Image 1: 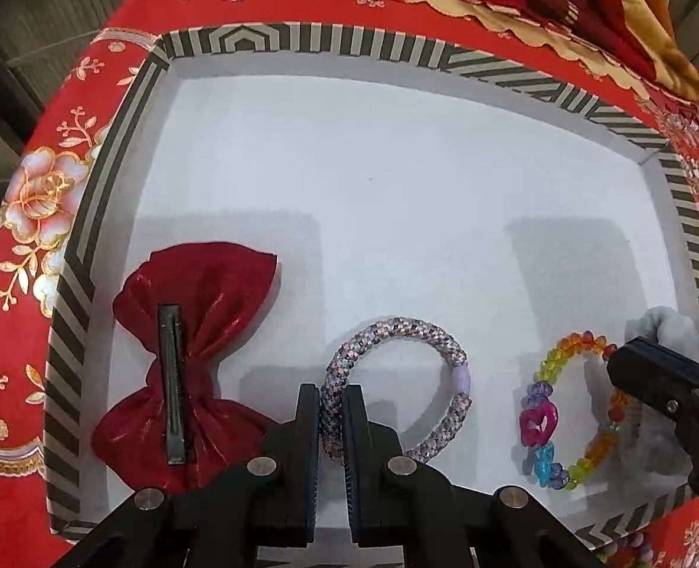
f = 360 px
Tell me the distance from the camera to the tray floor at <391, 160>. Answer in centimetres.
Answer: 16.4
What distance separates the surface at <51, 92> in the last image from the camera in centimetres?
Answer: 14.7
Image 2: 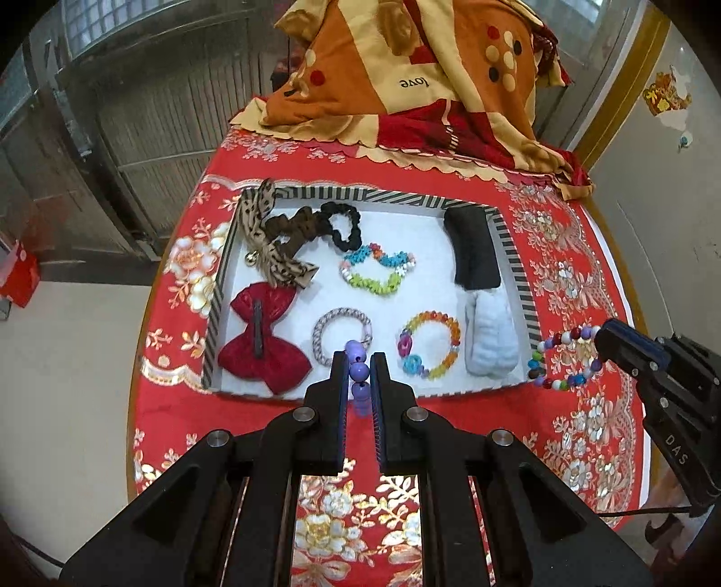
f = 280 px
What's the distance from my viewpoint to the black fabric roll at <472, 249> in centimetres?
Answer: 29.8
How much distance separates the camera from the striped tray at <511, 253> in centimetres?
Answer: 30.4
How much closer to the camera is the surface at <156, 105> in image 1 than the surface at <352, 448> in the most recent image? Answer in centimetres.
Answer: 7.3
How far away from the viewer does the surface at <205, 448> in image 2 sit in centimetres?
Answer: 6.0
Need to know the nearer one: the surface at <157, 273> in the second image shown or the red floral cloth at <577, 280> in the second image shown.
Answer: surface at <157, 273> in the second image shown
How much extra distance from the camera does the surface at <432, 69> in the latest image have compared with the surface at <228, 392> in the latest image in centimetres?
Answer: 18.5
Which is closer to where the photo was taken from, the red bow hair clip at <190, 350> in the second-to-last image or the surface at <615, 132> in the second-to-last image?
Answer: red bow hair clip at <190, 350> in the second-to-last image
